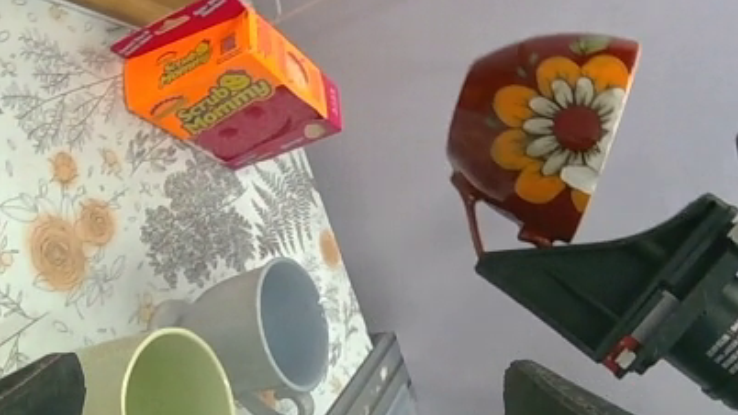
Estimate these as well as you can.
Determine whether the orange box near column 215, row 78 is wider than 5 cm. yes
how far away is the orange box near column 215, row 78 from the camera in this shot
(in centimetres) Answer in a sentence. The orange box near column 215, row 78 lies at roughly 48.0 cm from the camera.
